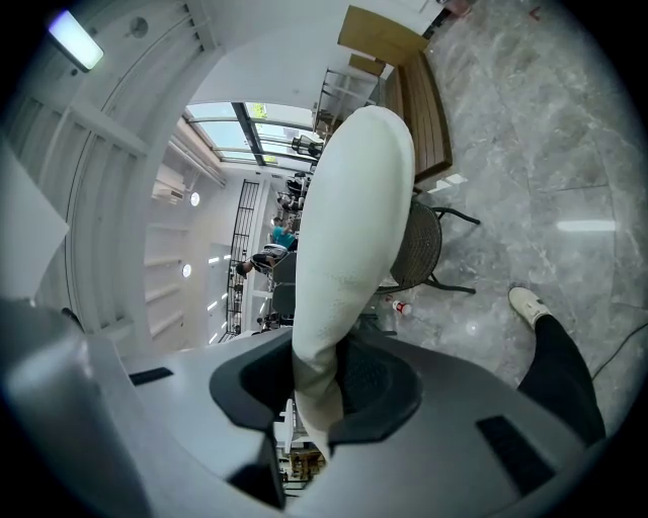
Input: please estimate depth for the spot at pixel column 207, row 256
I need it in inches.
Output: approx. 233.2 inches
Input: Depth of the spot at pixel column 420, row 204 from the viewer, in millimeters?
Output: approx. 650 millimeters
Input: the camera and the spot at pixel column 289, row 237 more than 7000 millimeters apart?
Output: no
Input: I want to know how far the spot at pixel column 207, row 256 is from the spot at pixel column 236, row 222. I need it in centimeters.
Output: approx. 207.2 centimeters
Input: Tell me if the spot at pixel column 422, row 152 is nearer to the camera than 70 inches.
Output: yes
